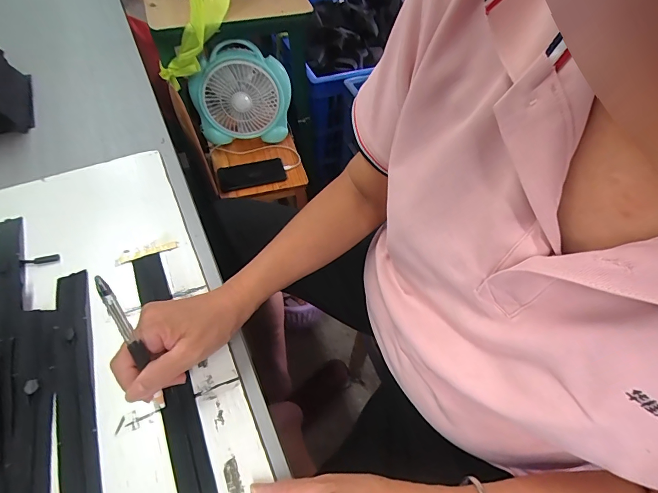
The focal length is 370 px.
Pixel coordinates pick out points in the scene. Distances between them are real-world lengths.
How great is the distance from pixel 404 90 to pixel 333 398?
0.929 metres

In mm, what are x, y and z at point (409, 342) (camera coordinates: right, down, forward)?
(72, 86, 332)

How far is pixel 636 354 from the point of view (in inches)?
6.92

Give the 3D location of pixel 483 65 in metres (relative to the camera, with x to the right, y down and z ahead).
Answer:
(0.089, -0.104, 0.212)

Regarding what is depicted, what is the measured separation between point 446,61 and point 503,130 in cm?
7.2

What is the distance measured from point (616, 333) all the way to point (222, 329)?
0.289 metres

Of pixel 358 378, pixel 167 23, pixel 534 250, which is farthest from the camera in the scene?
pixel 358 378

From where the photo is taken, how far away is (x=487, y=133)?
0.215m

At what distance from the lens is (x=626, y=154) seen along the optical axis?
0.547 feet

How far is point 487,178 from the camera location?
0.226 meters

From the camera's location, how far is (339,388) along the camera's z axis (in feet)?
3.462

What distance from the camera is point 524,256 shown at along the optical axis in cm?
21.0

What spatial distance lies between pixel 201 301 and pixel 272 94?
0.710m

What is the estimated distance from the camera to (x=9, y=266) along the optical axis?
1.343ft

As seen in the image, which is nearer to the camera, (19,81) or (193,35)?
(19,81)

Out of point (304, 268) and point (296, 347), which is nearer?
point (304, 268)

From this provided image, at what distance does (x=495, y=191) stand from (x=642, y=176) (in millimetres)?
70

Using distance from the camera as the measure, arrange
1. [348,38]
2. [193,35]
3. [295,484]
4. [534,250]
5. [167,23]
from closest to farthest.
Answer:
1. [534,250]
2. [295,484]
3. [193,35]
4. [167,23]
5. [348,38]

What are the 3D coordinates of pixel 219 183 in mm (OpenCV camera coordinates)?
(-282, -163, 950)

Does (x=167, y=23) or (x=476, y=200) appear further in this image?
(x=167, y=23)

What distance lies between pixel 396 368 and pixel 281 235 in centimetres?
19.5

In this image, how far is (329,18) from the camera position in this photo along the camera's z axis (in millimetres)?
1356

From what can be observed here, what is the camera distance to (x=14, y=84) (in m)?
0.578
